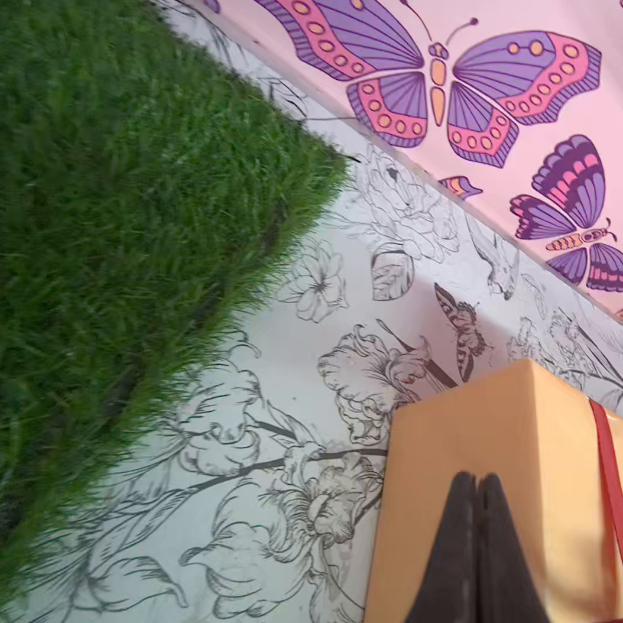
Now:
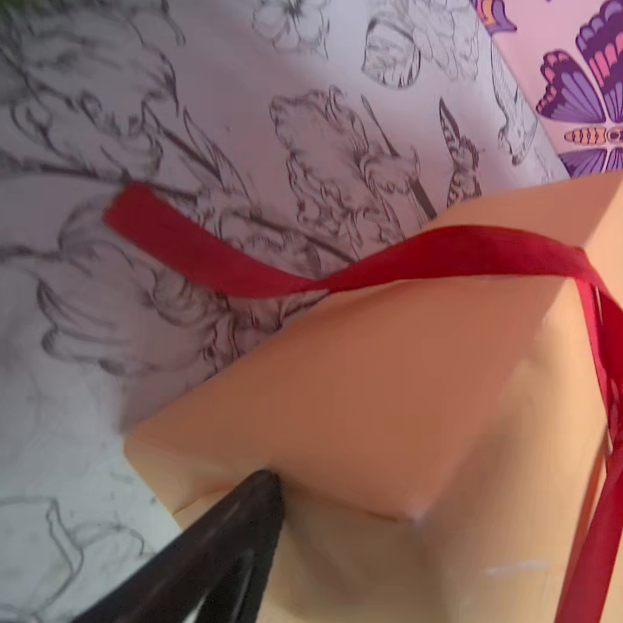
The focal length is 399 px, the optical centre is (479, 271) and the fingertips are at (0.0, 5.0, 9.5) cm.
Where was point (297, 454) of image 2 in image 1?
out of view
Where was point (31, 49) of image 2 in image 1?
[182, 413]
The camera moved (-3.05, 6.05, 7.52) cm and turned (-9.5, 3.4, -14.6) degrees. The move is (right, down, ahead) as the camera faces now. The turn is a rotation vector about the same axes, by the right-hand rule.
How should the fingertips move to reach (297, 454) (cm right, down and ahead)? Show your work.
Match in image 1: out of view, so can't triangulate
Depth ~ 9.6 cm
Right of the camera ~ -4.4 cm
Down from the camera ~ 4.1 cm
From the fingertips = (right, down, depth) - fingertips = (-4.4, 4.1, 9.6) - (0.0, 5.0, 9.5) = (-4.4, -0.9, 0.1) cm
If I closed now, would that point be between the fingertips? maybe
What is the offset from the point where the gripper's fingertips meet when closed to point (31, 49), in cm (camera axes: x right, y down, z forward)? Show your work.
Match in image 1: (182, 413)
Lens distortion: small, but non-square pixels can throw off triangulation
Depth ~ 12.9 cm
Right of the camera ~ -14.6 cm
Down from the camera ~ -6.8 cm
From the fingertips = (right, down, depth) - fingertips = (-14.6, -6.8, 12.9) - (0.0, 5.0, 9.5) = (-14.6, -11.8, 3.4) cm
If I closed now, would that point be between the fingertips? no
